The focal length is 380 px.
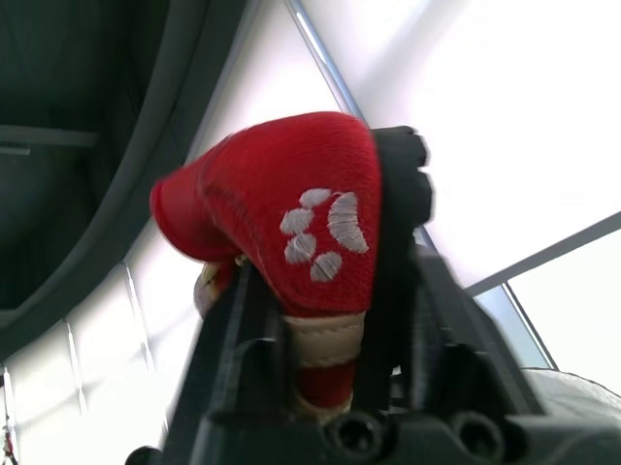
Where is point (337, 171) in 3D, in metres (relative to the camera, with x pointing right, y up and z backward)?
(0.005, 0.011, -0.069)

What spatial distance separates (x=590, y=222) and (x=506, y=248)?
0.572 feet

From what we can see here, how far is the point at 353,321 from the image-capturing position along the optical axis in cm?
7.6

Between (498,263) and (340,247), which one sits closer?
(340,247)

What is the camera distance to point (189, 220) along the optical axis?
8.5 centimetres

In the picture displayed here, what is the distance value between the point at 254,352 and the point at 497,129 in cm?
97.4

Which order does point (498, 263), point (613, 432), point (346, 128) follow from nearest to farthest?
point (613, 432)
point (346, 128)
point (498, 263)

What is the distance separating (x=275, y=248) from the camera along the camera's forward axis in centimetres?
7.0

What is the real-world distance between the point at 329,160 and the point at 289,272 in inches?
0.86

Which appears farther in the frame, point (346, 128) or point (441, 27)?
point (441, 27)

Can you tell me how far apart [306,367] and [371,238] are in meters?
0.034

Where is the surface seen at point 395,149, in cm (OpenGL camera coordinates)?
(1.8, 1.7, -7.8)

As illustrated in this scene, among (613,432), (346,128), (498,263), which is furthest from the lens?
(498,263)

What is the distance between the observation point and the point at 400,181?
0.241ft

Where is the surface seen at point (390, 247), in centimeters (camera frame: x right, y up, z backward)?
(1.6, -0.3, -7.2)

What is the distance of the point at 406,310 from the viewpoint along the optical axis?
74 mm

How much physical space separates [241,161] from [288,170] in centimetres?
1.3

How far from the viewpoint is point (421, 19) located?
3.036ft

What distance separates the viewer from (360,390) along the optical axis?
3.12 inches

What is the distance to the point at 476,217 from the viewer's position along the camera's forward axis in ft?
3.021

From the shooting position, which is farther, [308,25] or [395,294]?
[308,25]

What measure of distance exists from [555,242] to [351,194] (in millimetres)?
954

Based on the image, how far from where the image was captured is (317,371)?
82 mm
